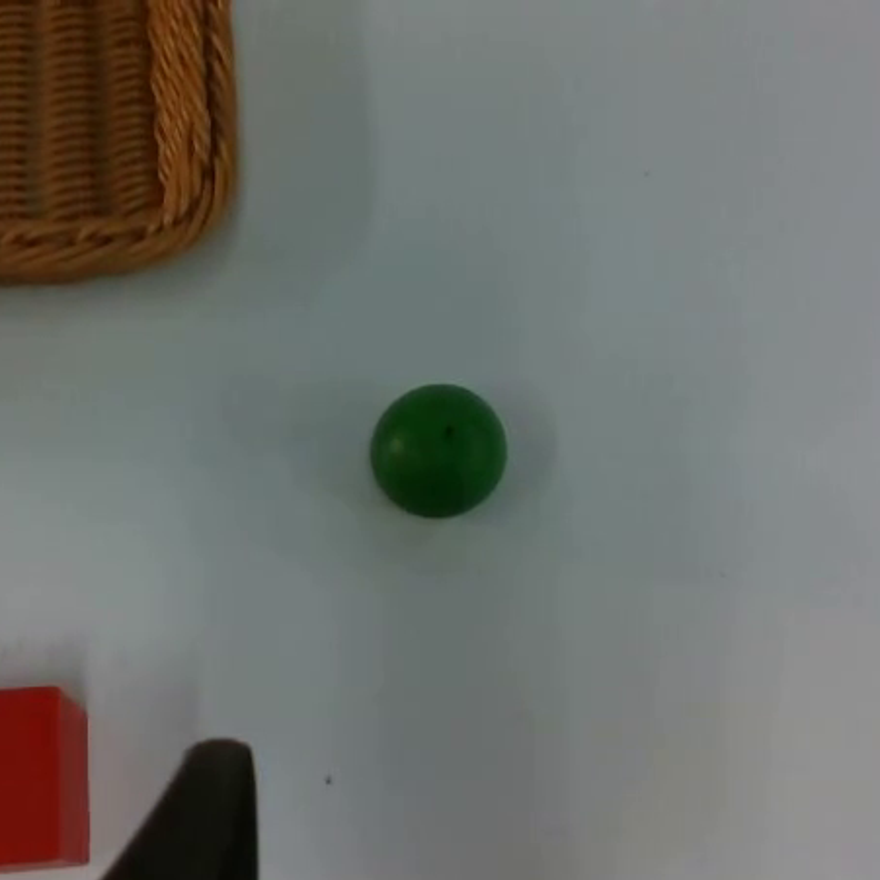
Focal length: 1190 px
How broad is the green ball?
1. 11 millimeters 2. 43 millimeters 3. 22 millimeters
2. 43 millimeters
